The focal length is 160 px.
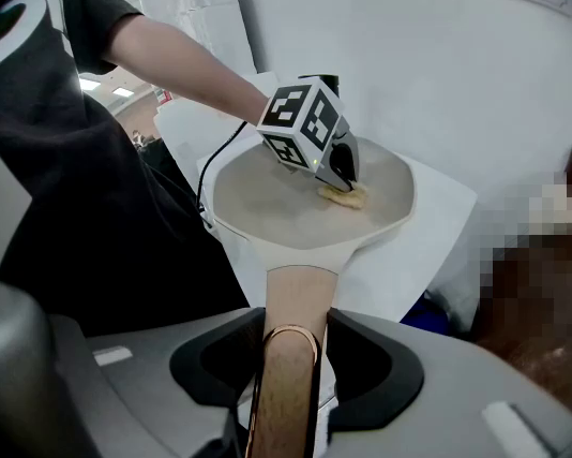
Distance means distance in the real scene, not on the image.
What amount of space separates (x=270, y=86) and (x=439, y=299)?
986 millimetres

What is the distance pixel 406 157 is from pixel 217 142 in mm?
674

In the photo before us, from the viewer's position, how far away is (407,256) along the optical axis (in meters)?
0.17

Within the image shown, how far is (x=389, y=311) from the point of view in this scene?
5.30 inches

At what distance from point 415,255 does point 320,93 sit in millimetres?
213

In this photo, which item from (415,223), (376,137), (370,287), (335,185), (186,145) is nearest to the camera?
(370,287)

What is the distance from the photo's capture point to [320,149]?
181 millimetres

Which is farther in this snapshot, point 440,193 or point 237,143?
point 237,143

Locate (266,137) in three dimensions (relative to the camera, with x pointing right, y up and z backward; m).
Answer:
(-0.026, 0.115, -0.190)

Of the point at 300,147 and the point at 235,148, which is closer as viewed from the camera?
the point at 300,147

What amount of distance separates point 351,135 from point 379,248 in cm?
18.6

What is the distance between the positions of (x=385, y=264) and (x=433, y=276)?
0.194 ft

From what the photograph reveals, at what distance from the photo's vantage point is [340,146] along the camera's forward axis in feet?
0.77

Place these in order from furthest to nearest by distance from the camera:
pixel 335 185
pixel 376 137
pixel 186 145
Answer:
pixel 186 145, pixel 376 137, pixel 335 185

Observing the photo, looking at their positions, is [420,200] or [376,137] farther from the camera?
[376,137]

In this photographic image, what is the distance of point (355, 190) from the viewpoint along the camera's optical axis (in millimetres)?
279

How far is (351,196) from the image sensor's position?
0.28 m

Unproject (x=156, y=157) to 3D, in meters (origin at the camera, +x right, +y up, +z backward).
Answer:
(-1.238, 0.686, -1.269)

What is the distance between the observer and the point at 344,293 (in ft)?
0.53

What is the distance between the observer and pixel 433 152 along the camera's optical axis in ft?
0.82

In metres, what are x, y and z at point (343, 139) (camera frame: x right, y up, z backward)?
(0.088, 0.141, -0.228)

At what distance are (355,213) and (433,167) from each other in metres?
0.23

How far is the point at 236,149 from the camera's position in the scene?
0.57 m
